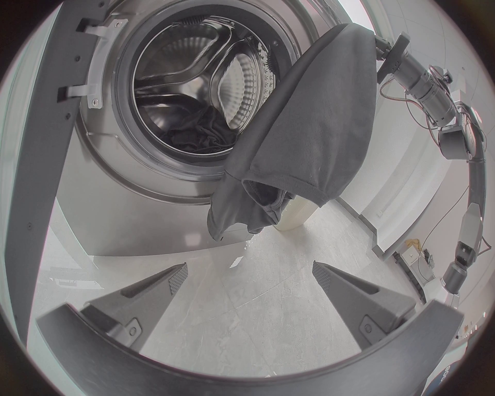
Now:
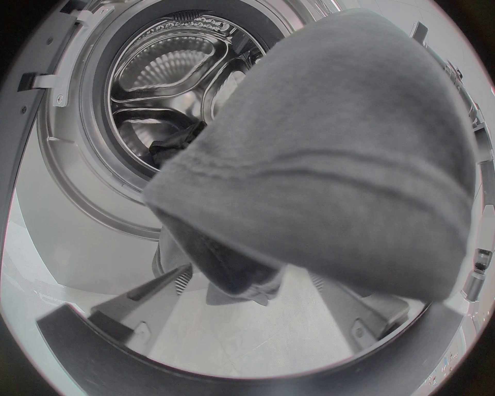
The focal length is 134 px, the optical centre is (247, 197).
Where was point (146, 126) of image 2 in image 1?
[156, 109]
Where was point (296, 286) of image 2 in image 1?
[292, 250]
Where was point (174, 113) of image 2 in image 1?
[183, 97]
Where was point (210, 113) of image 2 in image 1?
[216, 93]
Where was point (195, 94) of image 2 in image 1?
[203, 78]
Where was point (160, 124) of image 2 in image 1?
[170, 107]
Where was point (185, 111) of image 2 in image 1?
[194, 95]
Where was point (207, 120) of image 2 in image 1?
[214, 102]
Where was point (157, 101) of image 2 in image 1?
[167, 87]
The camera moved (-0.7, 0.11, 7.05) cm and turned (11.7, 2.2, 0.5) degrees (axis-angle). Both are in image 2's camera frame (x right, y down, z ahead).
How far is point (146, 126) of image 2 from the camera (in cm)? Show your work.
In image 1: (156, 109)
Lens distortion: too large to triangulate
Estimated depth ≈ 30.5 cm
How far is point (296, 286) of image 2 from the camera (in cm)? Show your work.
In image 1: (292, 250)
Lens distortion: too large to triangulate
Estimated depth ≈ 51.7 cm
